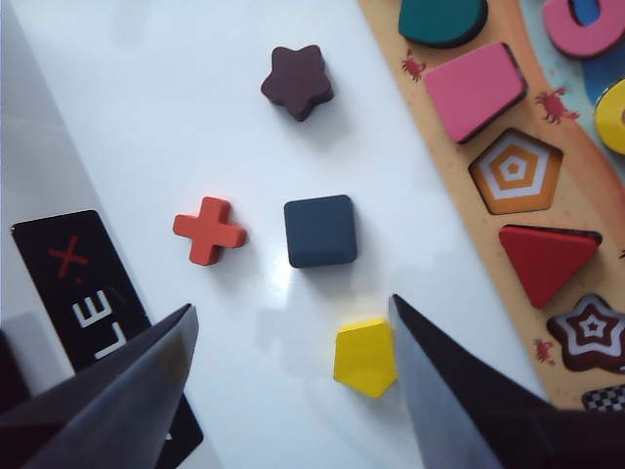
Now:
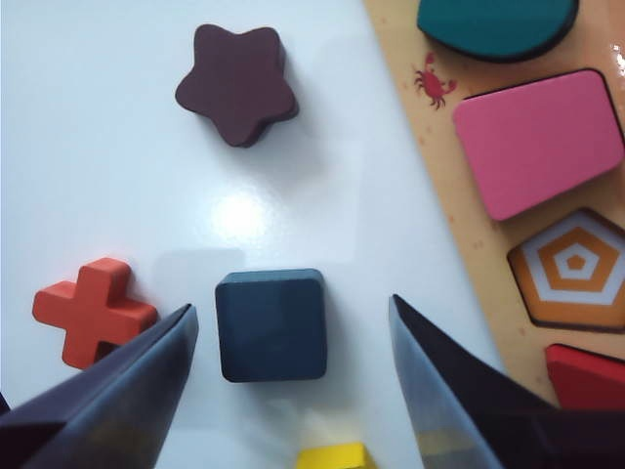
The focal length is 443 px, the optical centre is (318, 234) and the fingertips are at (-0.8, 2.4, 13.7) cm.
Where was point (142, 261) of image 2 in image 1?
[237, 199]
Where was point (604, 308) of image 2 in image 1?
[535, 196]
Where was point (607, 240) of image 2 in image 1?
[530, 149]
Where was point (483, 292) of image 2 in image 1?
[457, 198]
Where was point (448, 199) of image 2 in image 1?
[429, 138]
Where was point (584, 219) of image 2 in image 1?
[514, 137]
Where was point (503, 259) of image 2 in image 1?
[466, 172]
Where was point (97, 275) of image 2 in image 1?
[213, 201]
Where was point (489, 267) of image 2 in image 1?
[458, 179]
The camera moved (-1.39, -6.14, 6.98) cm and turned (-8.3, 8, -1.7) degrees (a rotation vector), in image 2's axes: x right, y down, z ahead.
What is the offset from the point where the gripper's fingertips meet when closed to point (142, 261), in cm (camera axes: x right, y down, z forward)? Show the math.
Same point in image 1: (237, 199)
Lens distortion: small
With the camera's turn undone = (237, 199) rotated by (8.3, -8, 1.7) degrees = (170, 127)
Parallax in y = 127 - 261 = -134 px
Pixels from centre = 127 - 234 = -107 px
Depth = (focal length * move down - pixels from centre * move ahead) / parallax = (443 * (-6.14) - (-107) * 6.98) / (-134) = (-2720.02 - (-746.86)) / (-134) = -1973.16 / (-134) = 14.7 cm
Right of the camera = (x - centre x) * depth / focal length = (142 - 318) * 14.7 / 443 = -5.8 cm
Down from the camera = (y - centre y) * depth / focal length = (261 - 234) * 14.7 / 443 = 0.9 cm
Offset = (right, down, depth) - fingertips = (-5.8, 0.9, 14.7) - (-0.8, 2.4, 13.7) = (-5.0, -1.5, 1.0) cm
Would the fingertips close on that exact spot? no
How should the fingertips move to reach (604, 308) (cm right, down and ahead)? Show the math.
Same point in image 1: (535, 196)
Lens distortion: small
With the camera's turn undone = (535, 196) rotated by (8.3, -8, 1.7) degrees = (468, 139)
Parallax in y = 139 - 308 = -169 px
Pixels from centre = 139 - 234 = -95 px
Depth = (focal length * move down - pixels from centre * move ahead) / parallax = (443 * (-6.14) - (-95) * 6.98) / (-169) = (-2720.02 - (-663.1)) / (-169) = -2056.92 / (-169) = 12.2 cm
Right of the camera = (x - centre x) * depth / focal length = (604 - 318) * 12.2 / 443 = 7.9 cm
Down from the camera = (y - centre y) * depth / focal length = (308 - 234) * 12.2 / 443 = 2.0 cm
Offset = (right, down, depth) - fingertips = (7.9, 2.0, 12.2) - (-0.8, 2.4, 13.7) = (8.7, -0.4, -1.5) cm
Would the fingertips close on that exact spot? no
